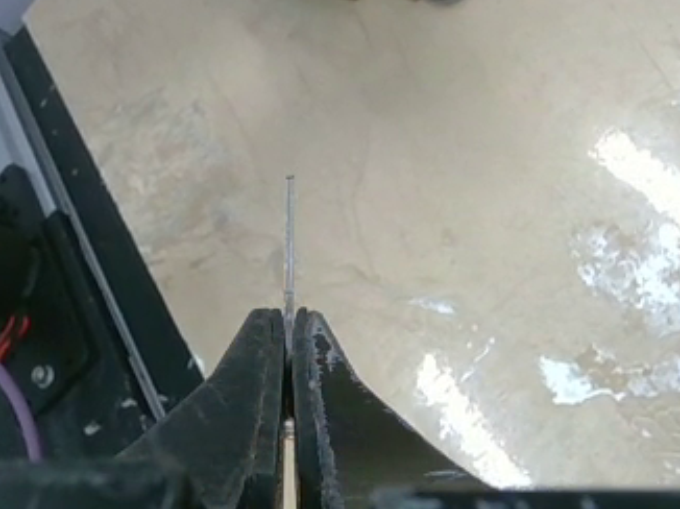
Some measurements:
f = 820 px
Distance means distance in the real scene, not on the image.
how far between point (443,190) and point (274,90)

138 mm

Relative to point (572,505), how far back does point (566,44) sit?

339 mm

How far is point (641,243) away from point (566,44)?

103 mm

